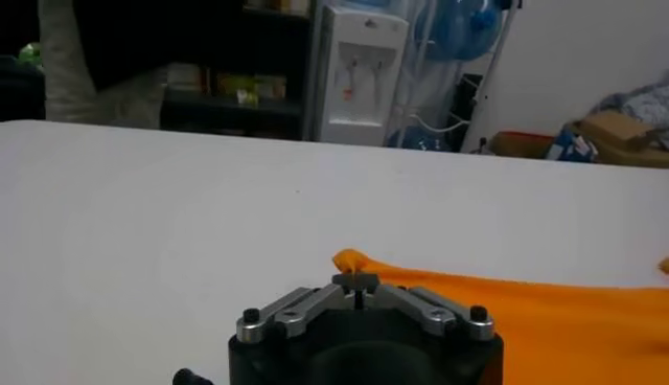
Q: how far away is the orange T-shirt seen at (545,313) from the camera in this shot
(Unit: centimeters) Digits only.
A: 25.7
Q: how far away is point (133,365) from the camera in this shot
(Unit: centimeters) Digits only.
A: 18.8
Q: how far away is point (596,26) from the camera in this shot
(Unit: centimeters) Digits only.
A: 176.0
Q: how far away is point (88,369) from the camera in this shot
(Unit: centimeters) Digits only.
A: 18.3
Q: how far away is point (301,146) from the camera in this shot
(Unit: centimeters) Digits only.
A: 44.3
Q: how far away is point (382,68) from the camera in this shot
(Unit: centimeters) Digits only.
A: 137.2
